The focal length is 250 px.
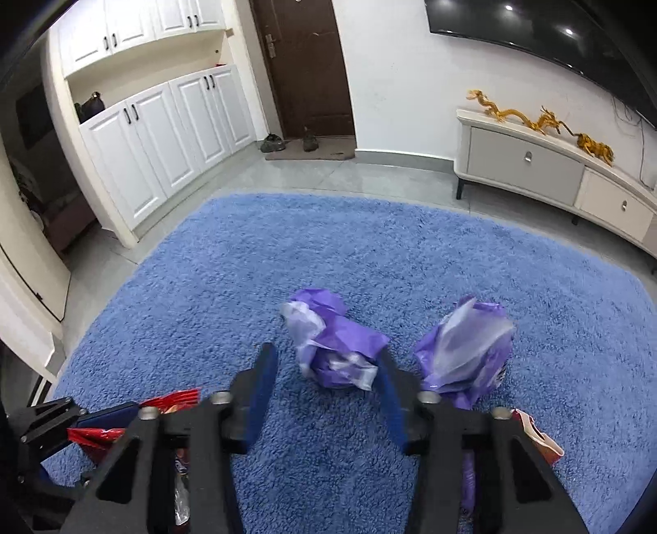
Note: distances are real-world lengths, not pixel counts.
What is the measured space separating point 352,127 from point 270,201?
1.97m

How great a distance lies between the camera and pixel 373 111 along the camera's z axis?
45.27 inches

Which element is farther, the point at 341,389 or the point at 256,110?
the point at 256,110

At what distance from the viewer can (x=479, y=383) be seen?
83mm

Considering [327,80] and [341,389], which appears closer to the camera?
[341,389]

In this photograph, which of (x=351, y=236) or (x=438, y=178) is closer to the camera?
(x=351, y=236)

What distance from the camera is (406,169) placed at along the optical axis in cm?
130.1

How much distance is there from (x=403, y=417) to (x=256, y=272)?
0.16m

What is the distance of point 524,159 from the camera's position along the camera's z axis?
0.71 meters

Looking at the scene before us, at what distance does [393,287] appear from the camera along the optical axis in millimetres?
160

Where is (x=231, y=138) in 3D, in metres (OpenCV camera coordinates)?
(-0.792, -1.255, 1.781)

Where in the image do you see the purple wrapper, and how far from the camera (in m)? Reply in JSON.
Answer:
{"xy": [333, 349], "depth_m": 0.107}

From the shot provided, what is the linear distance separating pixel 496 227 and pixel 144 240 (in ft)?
5.97

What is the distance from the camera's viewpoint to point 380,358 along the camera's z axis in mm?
101

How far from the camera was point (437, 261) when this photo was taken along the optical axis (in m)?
0.17

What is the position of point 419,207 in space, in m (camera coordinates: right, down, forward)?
(0.086, -0.072, 0.211)

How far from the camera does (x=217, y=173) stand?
1781 mm

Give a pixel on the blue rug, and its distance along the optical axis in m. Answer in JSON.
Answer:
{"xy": [370, 247], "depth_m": 0.189}

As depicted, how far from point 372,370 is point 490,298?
0.322ft
